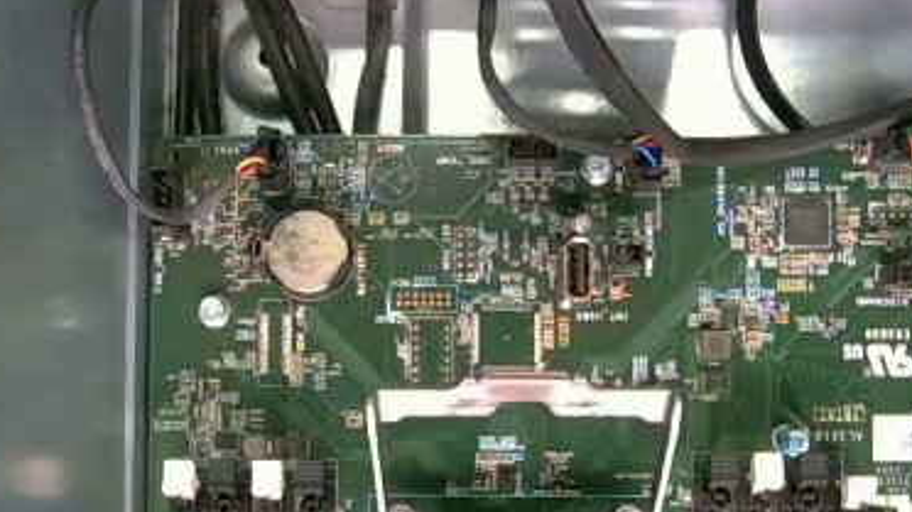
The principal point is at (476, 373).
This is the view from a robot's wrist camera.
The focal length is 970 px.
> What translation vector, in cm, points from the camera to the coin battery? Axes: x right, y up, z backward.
(-4.1, 2.9, -23.5)
